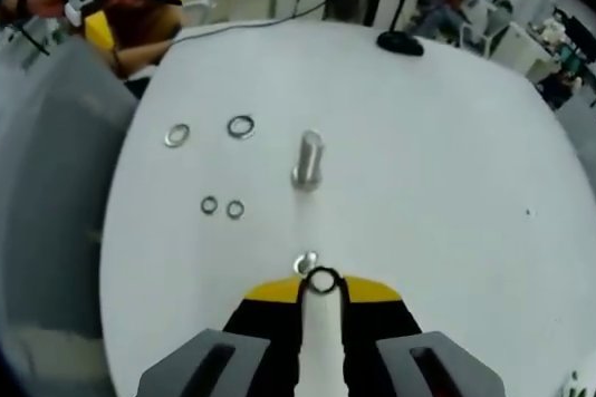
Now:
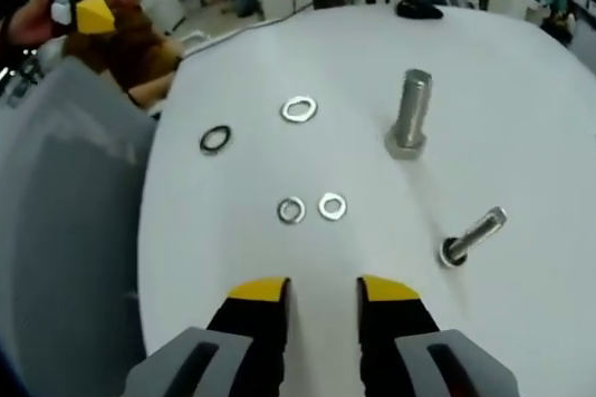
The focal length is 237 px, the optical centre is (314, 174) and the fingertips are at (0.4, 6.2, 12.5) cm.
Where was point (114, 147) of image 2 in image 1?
[102, 112]
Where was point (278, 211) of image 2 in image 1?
[203, 203]
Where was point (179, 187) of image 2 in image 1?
[143, 168]
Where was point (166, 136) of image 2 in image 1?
[141, 123]
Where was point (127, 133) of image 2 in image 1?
[113, 110]
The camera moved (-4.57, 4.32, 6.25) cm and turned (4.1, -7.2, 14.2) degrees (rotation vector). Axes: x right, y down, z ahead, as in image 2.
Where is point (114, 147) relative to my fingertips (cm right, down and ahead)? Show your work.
Same point in image 1: (102, 112)
Lens distortion: too large to triangulate
Depth: about 18.9 cm
Right of the camera: about -21.9 cm
Down from the camera: about -2.9 cm
Offset = (right, down, depth) - fingertips = (-21.9, -2.9, 18.9) - (0.4, 6.2, 12.5) = (-22.3, -9.1, 6.4) cm
Is that point where the fingertips would close? no
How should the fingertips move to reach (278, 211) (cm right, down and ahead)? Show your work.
Same point in image 1: (203, 203)
Lens distortion: too large to triangulate
Depth: about 16.0 cm
Right of the camera = (x - centre x) * depth / focal length = (278 - 314) * 16.0 / 237 = -2.4 cm
Down from the camera = (y - centre y) * depth / focal length = (211 - 174) * 16.0 / 237 = 2.5 cm
Offset = (right, down, depth) - fingertips = (-2.4, 2.5, 16.0) - (0.4, 6.2, 12.5) = (-2.8, -3.7, 3.5) cm
Is that point where the fingertips would close? no
